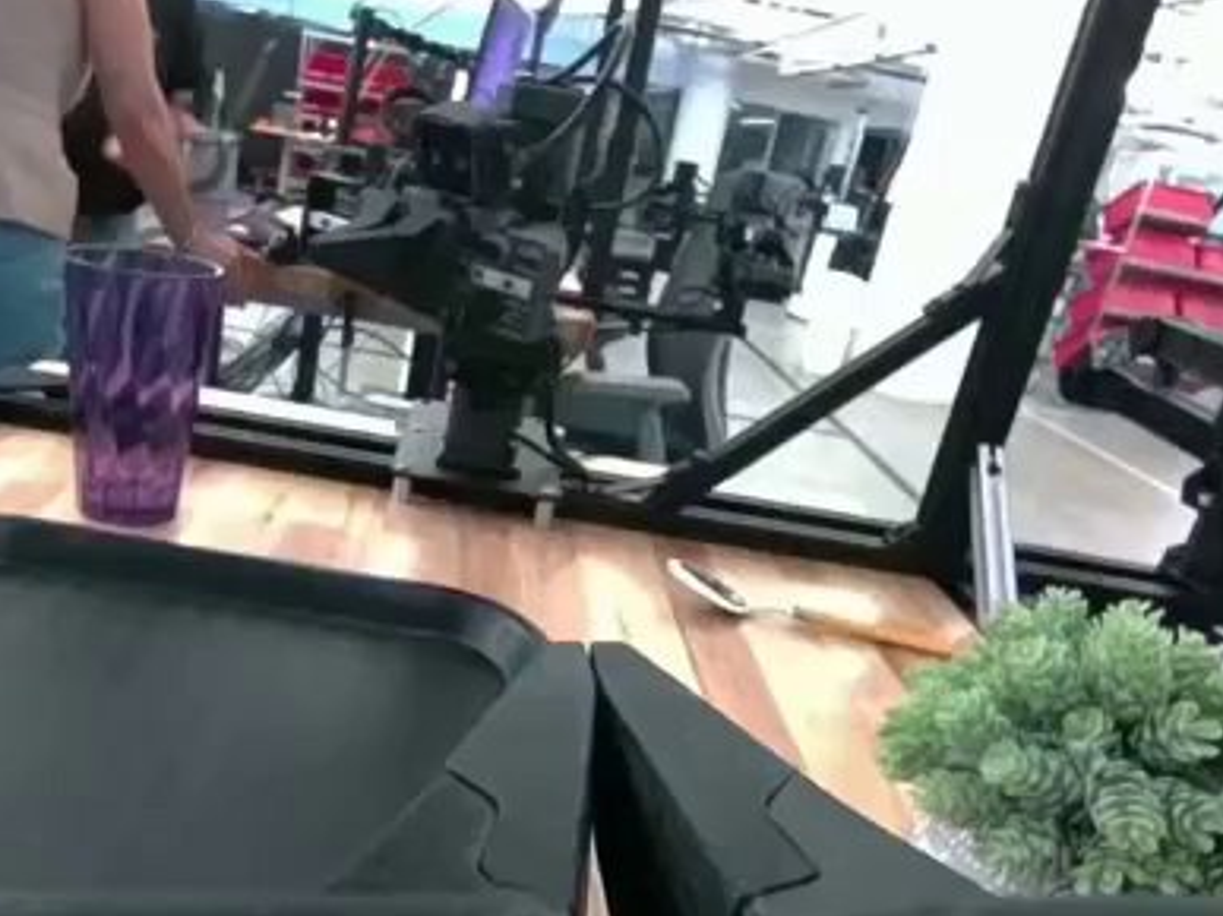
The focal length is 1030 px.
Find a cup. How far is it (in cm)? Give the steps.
Location: (140, 289)
Edges: (71, 386), (197, 386)
Size in the image = 197 - 71 = 126 px
Actual size: about 7.3 cm
Distance from the camera = focal length * actual size / size in the image = 1030 * 7.3 / 126 = 59.7 cm
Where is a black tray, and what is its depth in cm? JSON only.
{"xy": [42, 709], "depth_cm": 43.6}
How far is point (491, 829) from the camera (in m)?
0.066
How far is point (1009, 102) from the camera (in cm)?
494.4
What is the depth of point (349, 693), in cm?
49.3
